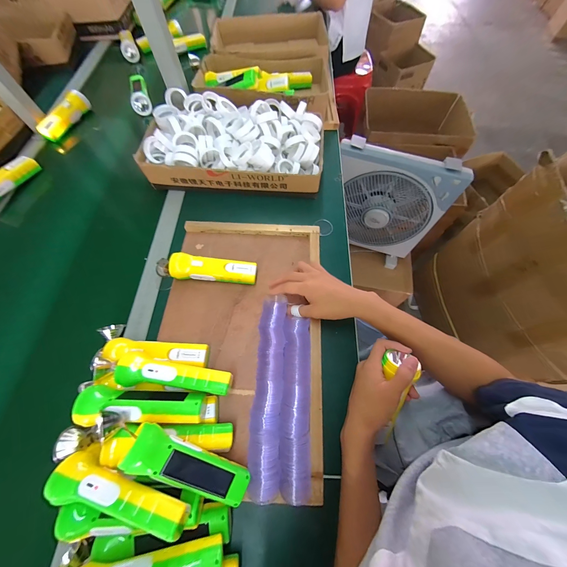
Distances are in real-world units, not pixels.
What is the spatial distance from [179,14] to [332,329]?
5.267ft

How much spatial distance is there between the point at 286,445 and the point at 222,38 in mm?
1219

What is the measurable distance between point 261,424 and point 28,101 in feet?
3.266

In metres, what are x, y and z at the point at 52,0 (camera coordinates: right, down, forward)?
(-0.790, -0.970, 0.820)

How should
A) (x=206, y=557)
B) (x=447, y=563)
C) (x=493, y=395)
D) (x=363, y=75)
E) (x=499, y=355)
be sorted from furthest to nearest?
(x=363, y=75)
(x=499, y=355)
(x=493, y=395)
(x=206, y=557)
(x=447, y=563)

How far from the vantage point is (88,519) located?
28.8 centimetres

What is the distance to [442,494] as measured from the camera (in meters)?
0.225

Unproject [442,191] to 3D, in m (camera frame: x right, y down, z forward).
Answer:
(0.451, -0.261, 0.680)

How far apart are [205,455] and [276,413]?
0.111 meters

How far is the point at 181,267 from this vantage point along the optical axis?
1.513ft

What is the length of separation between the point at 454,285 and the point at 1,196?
137.3 centimetres

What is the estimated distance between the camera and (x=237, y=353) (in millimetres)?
435

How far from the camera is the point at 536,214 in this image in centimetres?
60.0

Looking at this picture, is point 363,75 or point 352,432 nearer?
point 352,432

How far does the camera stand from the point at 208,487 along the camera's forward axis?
0.306 m

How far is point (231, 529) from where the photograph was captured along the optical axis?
1.114ft

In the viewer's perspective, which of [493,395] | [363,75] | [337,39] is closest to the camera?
[493,395]

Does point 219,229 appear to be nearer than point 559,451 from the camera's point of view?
No

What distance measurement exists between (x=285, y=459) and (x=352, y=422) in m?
0.113

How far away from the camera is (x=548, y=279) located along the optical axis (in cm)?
57.9

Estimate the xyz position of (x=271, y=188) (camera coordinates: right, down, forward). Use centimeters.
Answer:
(-2.8, -22.2, 55.8)

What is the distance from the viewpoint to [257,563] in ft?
1.059

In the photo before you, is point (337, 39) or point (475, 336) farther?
point (337, 39)
